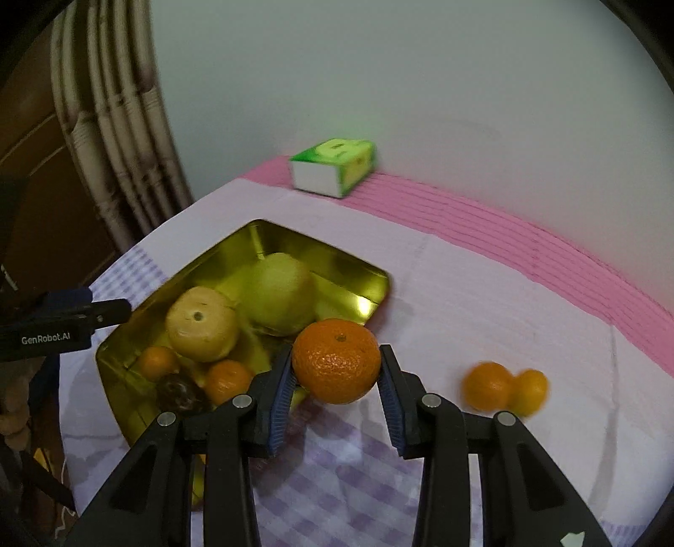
Input: Making a collage where they overlap and the real depth order is kept, which of the tan round fruit seen at 202,324 or the mandarin seen at 335,360 goes behind?
Output: the tan round fruit
Input: Pushing the tan round fruit seen at 202,324 leftward: does that bring it nearer the image centre?
Output: no
